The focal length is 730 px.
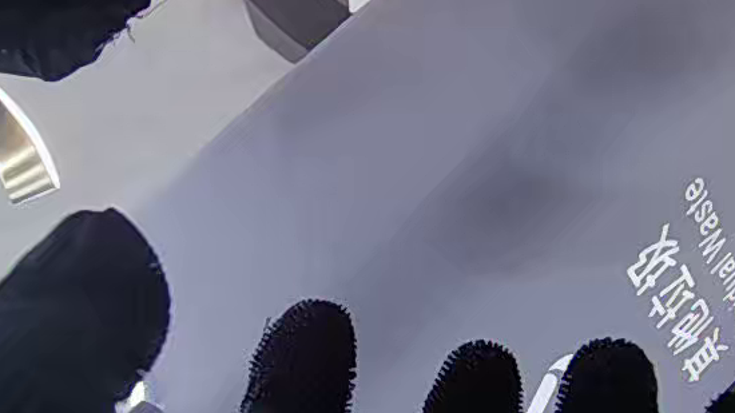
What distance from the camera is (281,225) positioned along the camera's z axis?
263 mm

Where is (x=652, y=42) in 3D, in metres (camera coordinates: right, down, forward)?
(0.086, -0.049, 0.224)

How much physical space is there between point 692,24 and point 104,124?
0.694m

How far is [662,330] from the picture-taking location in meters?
0.266

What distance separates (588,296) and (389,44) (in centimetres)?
12.4

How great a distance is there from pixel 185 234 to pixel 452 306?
11.9 centimetres

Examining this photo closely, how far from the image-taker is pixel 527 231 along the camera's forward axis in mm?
220

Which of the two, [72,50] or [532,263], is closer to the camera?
[532,263]

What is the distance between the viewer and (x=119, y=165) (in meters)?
0.773

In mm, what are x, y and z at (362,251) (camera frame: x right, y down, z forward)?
(-1, 15, 239)

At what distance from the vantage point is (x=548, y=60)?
0.240 meters

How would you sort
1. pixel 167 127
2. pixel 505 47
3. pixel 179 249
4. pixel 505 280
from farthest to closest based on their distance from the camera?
pixel 167 127
pixel 179 249
pixel 505 47
pixel 505 280

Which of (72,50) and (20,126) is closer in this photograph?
(72,50)

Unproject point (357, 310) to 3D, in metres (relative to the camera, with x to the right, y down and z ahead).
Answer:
(-0.003, 0.033, 0.226)

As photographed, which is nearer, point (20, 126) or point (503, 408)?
point (503, 408)

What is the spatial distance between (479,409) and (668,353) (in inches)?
7.19

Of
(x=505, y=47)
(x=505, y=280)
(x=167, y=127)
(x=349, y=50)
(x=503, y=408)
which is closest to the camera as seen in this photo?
(x=503, y=408)

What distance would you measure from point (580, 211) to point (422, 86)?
0.078m

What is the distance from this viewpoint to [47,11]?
0.252m

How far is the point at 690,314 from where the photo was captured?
269 millimetres

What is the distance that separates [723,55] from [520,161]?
67mm

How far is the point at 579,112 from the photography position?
0.226 m

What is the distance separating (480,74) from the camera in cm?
25.6
